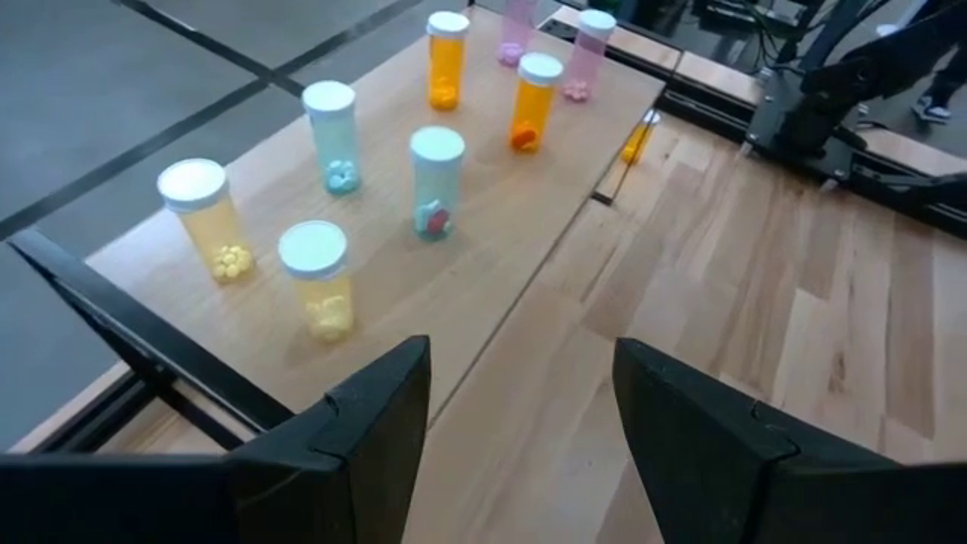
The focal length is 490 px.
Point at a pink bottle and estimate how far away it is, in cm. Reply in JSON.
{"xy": [596, 23], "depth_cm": 34.5}
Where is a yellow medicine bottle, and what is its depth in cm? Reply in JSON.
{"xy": [192, 180], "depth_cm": 20.8}
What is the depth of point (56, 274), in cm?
20.7
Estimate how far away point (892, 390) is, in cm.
43.3
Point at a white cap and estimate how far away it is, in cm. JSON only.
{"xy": [313, 244], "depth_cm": 19.7}
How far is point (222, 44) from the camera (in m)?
2.072
